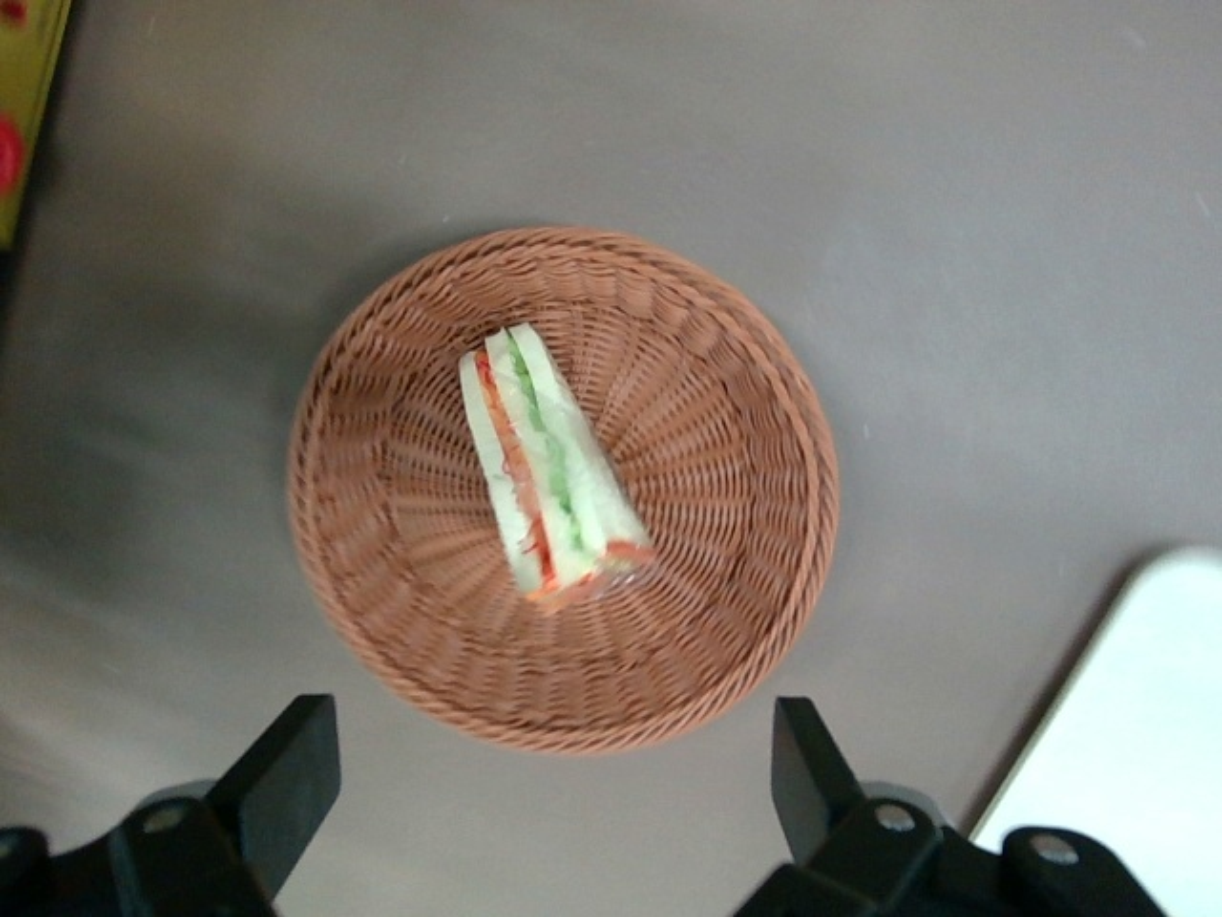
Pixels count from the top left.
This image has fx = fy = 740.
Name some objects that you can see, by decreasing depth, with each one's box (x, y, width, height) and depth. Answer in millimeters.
white rectangular board: [972, 548, 250, 369]; 470 mm
brown wicker basket: [290, 227, 548, 528]; 419 mm
wrapped sandwich: [460, 325, 195, 286]; 328 mm

